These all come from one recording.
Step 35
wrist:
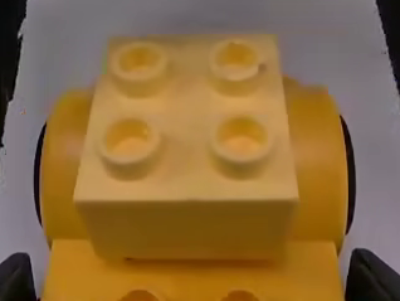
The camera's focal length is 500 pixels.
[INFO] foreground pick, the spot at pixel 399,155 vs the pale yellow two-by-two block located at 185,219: the pale yellow two-by-two block located at 185,219
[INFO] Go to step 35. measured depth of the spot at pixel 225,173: 3 inches
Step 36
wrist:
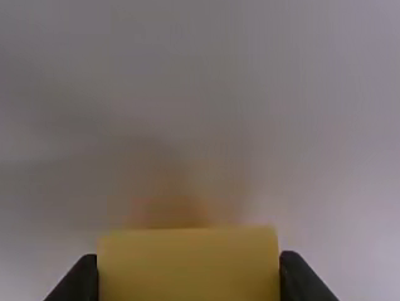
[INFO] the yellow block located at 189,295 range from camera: 3 inches
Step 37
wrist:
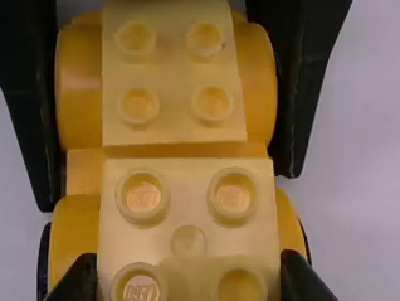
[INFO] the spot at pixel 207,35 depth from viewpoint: 4 inches
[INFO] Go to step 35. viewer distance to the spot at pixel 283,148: 3 inches
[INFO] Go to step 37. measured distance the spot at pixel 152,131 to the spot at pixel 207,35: 1 inch
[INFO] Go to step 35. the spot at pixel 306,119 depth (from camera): 3 inches
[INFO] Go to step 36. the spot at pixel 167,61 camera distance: 3 inches
